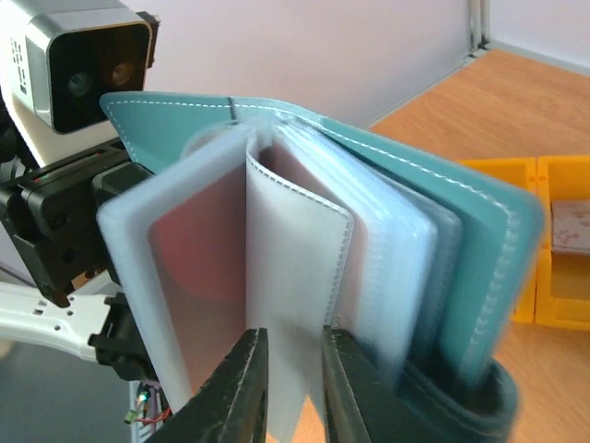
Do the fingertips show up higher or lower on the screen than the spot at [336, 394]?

Higher.

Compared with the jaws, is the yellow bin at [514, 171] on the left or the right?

Right.

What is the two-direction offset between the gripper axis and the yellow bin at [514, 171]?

Right 10.0 inches; down 2.3 inches.

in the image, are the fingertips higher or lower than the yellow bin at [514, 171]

Lower.

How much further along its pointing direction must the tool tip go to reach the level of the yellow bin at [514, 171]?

12.9 inches.

